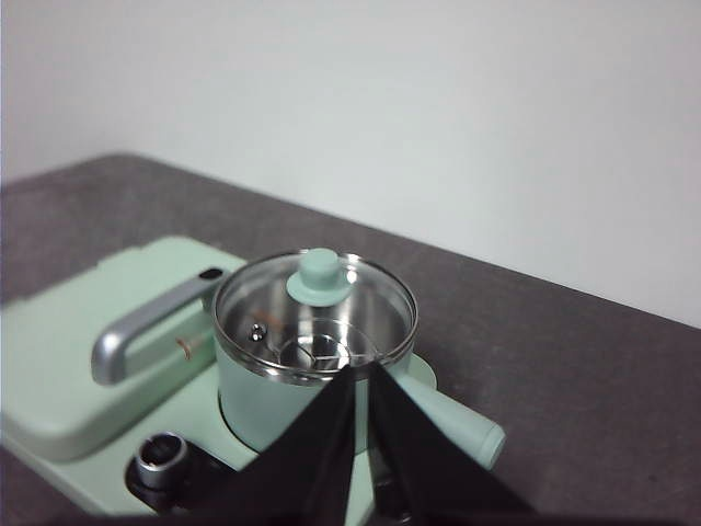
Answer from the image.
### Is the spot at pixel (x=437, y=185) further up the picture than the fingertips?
Yes.

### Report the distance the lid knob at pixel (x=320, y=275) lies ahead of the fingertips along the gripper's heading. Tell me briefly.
Close to 8.9 inches.

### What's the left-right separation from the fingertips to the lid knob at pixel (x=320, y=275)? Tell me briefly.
Approximately 1.1 inches left.

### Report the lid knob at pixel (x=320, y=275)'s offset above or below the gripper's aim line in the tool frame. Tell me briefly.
Shift 2.6 inches down.

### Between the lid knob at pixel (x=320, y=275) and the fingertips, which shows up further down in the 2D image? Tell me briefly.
In the 2D image, the fingertips appear further down.

